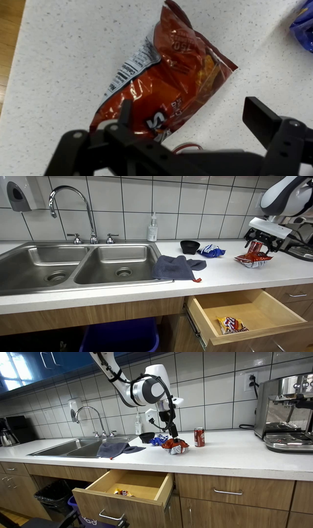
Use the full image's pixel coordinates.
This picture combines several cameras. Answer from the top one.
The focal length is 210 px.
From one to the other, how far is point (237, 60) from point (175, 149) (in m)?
0.15

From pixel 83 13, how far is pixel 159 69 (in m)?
0.09

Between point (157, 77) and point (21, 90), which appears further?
point (21, 90)

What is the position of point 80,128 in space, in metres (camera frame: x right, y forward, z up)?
(-0.090, 0.240, -0.048)

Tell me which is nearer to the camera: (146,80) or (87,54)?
(146,80)

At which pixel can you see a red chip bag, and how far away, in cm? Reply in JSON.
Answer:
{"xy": [165, 76], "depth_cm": 14.8}

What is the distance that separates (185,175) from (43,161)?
24.1 cm

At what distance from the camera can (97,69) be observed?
20.8 centimetres

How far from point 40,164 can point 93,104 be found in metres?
0.11

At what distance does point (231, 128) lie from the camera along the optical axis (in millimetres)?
304

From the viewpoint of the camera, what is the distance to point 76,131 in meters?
0.11

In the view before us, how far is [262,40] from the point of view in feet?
0.78

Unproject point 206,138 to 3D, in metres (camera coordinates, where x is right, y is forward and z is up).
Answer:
(0.072, 0.302, -0.072)

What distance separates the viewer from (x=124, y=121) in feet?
0.41

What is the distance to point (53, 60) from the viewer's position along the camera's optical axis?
7.60 inches

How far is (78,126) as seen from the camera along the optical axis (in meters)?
0.24

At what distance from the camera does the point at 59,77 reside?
20.2 cm

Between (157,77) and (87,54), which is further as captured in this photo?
(87,54)
